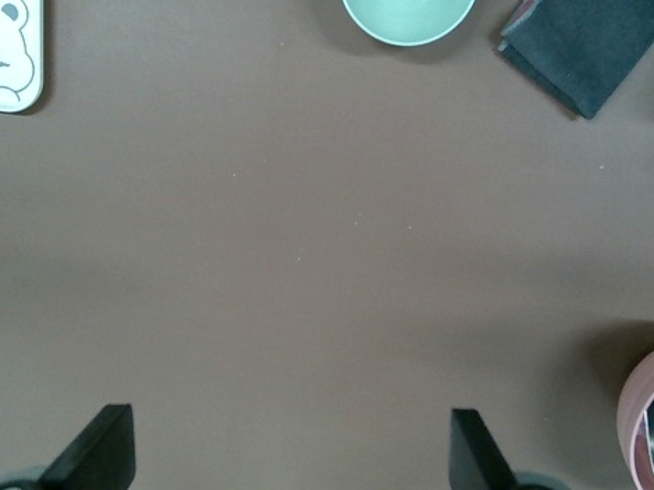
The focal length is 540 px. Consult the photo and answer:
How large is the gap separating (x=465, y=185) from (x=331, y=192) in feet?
0.435

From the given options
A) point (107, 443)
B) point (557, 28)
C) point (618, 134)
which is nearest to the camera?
point (107, 443)

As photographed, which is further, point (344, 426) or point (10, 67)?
point (344, 426)

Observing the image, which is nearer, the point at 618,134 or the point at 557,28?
the point at 557,28

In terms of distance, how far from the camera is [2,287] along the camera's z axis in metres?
0.580

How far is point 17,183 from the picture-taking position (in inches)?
21.69

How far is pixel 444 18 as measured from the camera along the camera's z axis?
463mm

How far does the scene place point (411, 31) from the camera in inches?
18.78

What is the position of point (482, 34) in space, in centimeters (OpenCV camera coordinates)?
(14.6, -19.8, 49.6)

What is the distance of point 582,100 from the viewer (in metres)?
0.492

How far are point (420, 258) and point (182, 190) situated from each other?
251mm

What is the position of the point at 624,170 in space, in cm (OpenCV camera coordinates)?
(29.2, -7.3, 52.1)

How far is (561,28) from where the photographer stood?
47.5 centimetres

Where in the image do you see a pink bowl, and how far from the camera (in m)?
[636, 411], 0.485 m

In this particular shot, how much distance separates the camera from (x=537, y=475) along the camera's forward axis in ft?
1.989

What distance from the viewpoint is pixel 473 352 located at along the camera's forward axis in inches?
22.60

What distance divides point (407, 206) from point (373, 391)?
0.206 m

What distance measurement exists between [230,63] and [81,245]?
0.246 metres
